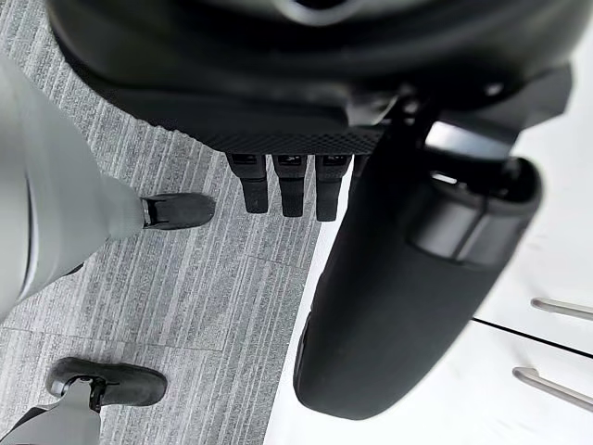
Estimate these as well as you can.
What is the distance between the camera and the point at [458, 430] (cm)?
About 27.3 cm.
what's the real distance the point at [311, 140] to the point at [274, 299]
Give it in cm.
About 59.1 cm.
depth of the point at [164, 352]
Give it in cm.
About 55.5 cm.
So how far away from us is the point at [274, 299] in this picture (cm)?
About 63.3 cm.
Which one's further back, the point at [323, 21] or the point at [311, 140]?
The point at [311, 140].
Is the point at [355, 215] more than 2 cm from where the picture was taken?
Yep.
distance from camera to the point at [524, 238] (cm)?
About 26.3 cm.
